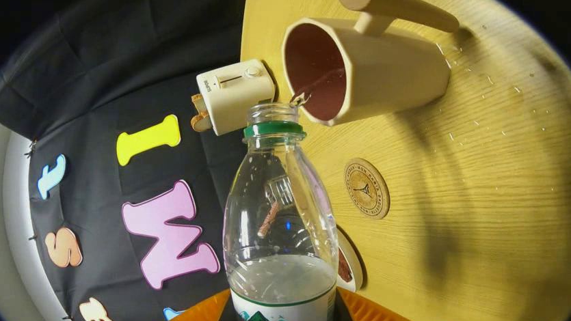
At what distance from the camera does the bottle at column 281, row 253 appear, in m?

0.092 meters

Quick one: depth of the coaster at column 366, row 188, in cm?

28.6 centimeters

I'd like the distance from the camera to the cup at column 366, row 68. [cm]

8.5 centimeters

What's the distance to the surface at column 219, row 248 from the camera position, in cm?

62.2 centimeters

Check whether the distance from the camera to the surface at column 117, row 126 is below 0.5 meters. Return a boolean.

False

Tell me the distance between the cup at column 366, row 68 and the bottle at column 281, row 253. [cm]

10.0 centimeters

